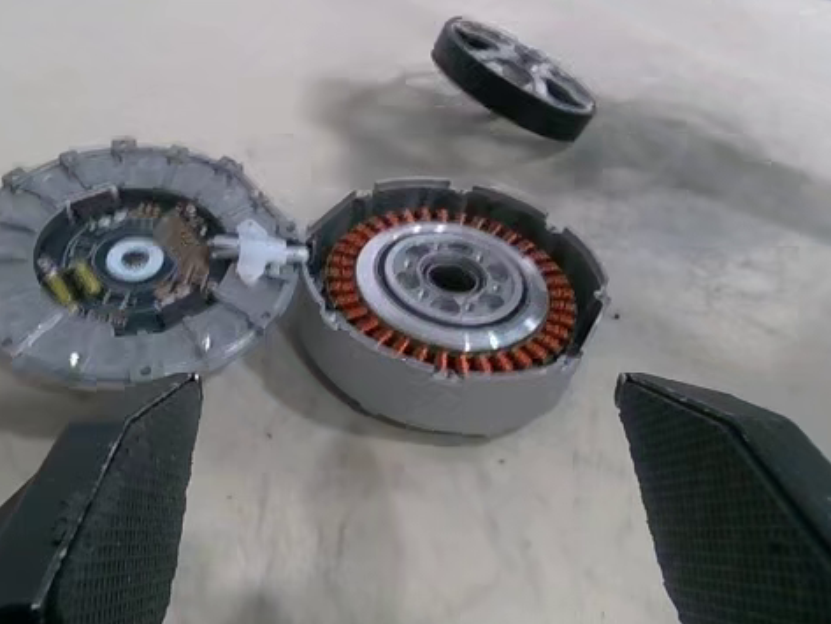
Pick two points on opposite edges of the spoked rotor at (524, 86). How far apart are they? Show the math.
Physical span ~ 7.4 cm
Endpoints: (438, 35), (585, 123)
Apparent span = sqrt((585 - 438)**2 + (123 - 35)**2) = 171 px
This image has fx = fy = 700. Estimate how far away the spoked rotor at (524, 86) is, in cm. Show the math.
Depth = focal length * physical span / apparent span = 700 * 7.4 / 171 = 30.3 cm
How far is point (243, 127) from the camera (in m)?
0.287
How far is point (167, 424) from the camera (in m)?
0.092
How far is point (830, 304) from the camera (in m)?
0.252
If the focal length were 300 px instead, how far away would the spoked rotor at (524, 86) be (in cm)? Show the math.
Depth = focal length * physical span / apparent span = 300 * 7.4 / 171 = 13.0 cm
